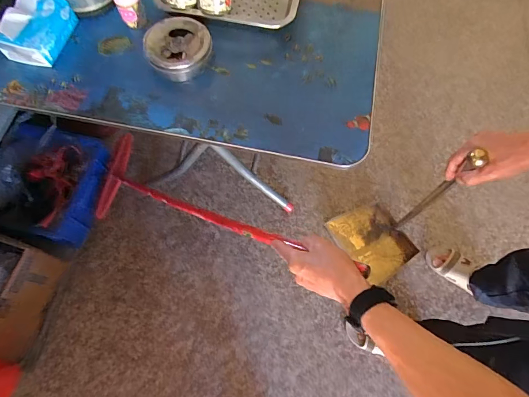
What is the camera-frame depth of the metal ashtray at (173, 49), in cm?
65.5
